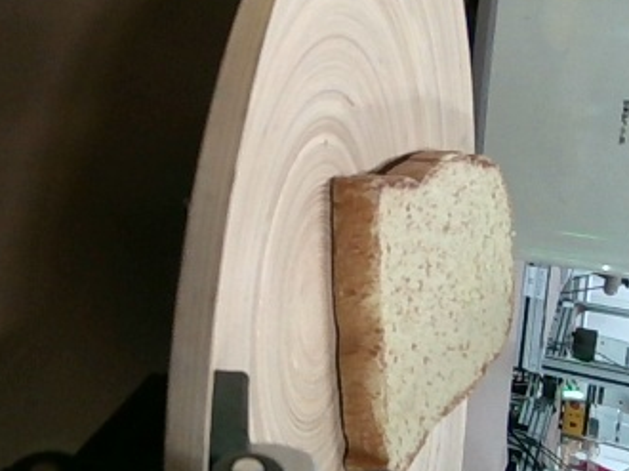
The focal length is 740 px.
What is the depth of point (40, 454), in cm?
12.3
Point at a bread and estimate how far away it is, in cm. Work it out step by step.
Position in the image: (441, 290)
Opposite edges: (417, 153), (430, 435)
Apparent size = √((430 - 417)² + (435 - 153)²) = 282 px
True size ≈ 9.8 cm
Depth = focal length · true size / apparent size = 740 · 9.8 / 282 = 25.7 cm
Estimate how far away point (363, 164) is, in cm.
24.9
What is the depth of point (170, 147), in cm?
21.2
